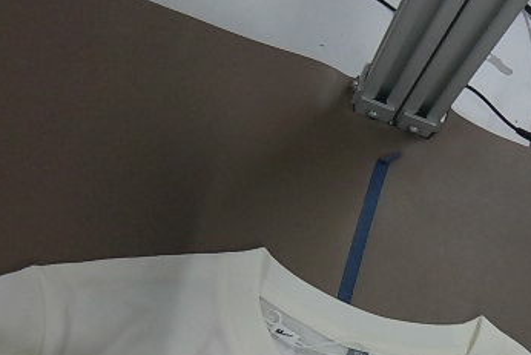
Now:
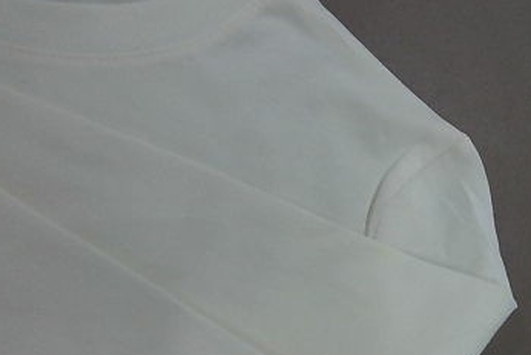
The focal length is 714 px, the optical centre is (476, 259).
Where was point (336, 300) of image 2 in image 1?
out of view
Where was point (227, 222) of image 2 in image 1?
out of view
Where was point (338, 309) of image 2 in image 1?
out of view
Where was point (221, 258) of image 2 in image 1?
out of view
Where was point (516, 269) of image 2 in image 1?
out of view
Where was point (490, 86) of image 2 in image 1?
out of view
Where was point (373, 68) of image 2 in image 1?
out of view
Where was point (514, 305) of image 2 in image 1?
out of view
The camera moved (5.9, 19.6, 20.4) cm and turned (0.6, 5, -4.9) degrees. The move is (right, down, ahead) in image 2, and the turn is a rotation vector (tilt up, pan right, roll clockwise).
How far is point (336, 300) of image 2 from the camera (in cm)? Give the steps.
In image 1: out of view, so can't triangulate
Estimated depth ≈ 30.3 cm
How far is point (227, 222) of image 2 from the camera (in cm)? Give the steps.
In image 1: out of view, so can't triangulate
Estimated depth ≈ 29.0 cm
